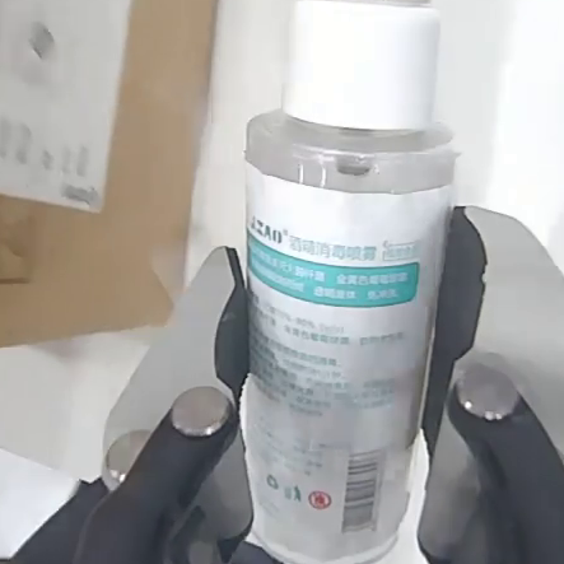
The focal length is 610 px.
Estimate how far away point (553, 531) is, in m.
0.070
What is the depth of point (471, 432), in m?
0.082
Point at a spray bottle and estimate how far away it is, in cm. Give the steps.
Position in the image: (348, 250)
Edges: (245, 181), (451, 184)
Span in the image = sqrt((451 - 245)^2 + (184 - 181)^2) = 206 px
Actual span ≈ 3.7 cm
Depth = focal length * actual span / span in the image = 610 * 3.7 / 206 = 11.0 cm
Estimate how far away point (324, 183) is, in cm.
10.1
